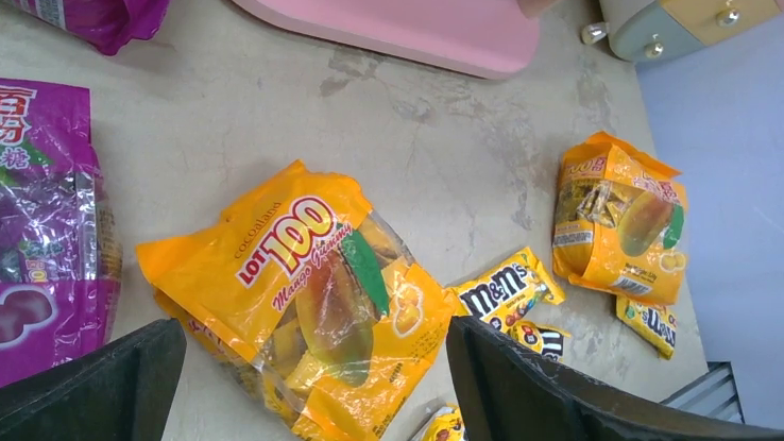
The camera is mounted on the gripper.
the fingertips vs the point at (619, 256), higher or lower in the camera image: Lower.
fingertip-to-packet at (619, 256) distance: 16.4 in.
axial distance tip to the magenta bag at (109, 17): 7.0 in.
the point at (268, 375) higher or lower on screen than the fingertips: Lower.
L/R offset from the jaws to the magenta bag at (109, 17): 4.6 in to the left.
